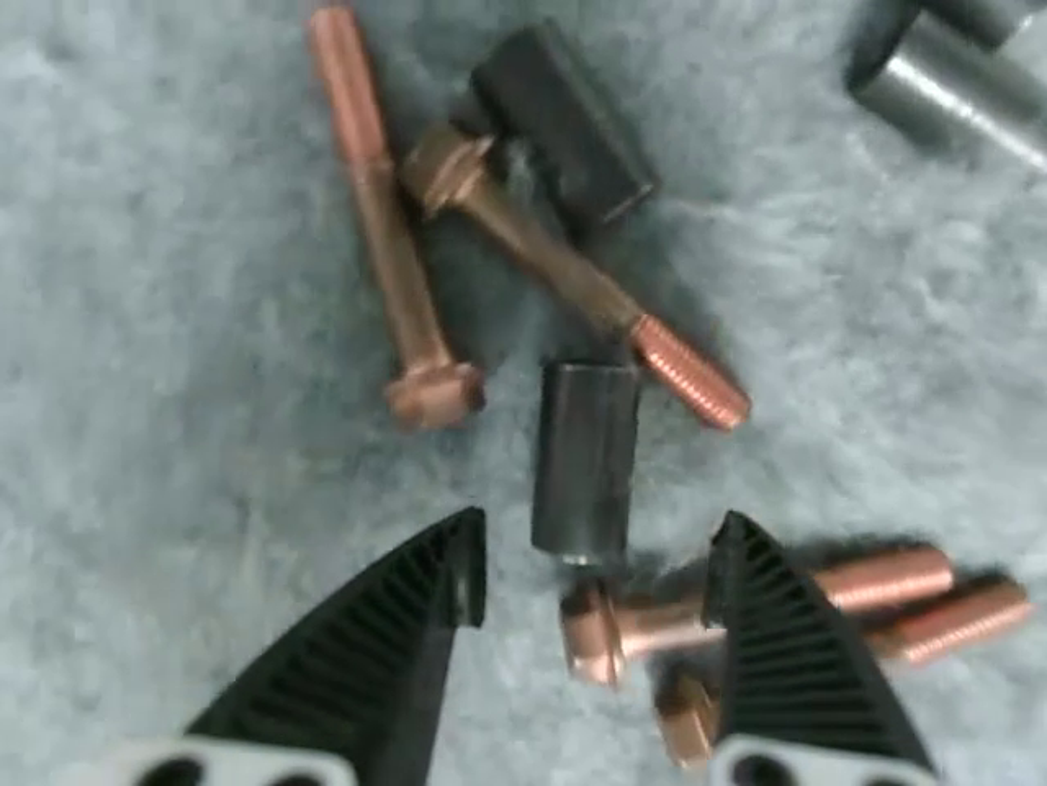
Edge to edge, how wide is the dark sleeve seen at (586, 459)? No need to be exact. 17 millimetres
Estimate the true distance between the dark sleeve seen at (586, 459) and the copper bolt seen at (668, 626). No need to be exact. 36 millimetres
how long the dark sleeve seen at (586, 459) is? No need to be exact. 36 millimetres
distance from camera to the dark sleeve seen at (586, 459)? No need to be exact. 126 millimetres
